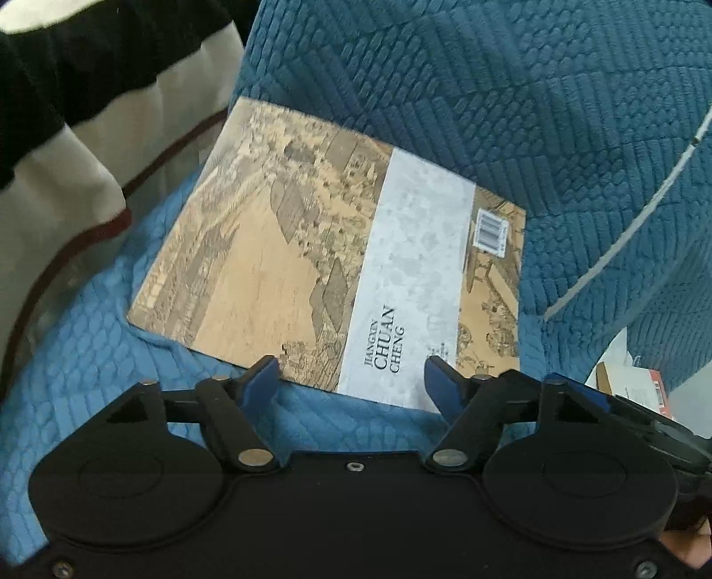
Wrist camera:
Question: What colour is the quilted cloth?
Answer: Blue

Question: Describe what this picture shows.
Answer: A black gripper is in front of a flat, illustrated item lying on textured bedding, with striped fabric to one side.

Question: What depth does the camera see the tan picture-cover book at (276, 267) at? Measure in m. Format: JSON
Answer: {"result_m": 0.208}

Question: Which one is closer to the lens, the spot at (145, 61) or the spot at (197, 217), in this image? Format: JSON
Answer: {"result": "spot at (145, 61)"}

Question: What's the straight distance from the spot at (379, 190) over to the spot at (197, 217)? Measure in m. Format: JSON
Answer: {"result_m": 0.130}

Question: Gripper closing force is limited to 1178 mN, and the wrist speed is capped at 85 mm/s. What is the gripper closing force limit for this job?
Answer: The gripper closing force limit is 1178 mN.

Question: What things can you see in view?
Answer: A tan book with a picture cover, a blue quilted cloth, a black, white and dark red striped fabric, a small box at the right edge, and a black gripper.

